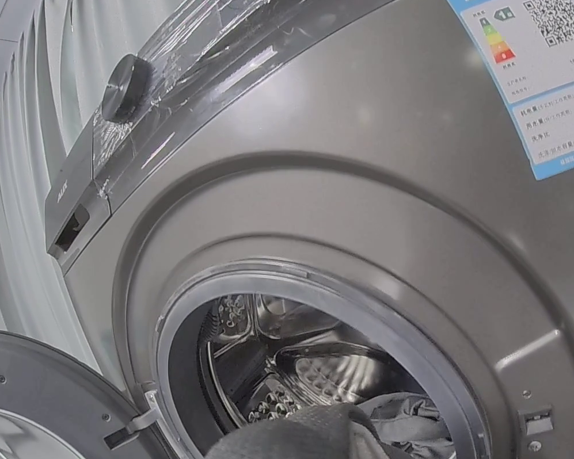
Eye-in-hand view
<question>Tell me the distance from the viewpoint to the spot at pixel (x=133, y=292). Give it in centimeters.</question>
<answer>Close to 29 cm.</answer>
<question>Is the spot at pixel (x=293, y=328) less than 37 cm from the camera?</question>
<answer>no</answer>
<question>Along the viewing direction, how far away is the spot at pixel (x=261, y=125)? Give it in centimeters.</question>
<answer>Roughly 18 cm.</answer>
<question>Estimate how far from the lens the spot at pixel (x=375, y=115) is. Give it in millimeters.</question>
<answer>I'd estimate 145 mm.</answer>
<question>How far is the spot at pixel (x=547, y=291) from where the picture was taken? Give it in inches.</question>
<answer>Its depth is about 4 in.</answer>
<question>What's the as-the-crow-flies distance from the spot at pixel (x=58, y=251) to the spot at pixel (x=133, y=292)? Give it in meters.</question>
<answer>The distance is about 0.18 m.</answer>
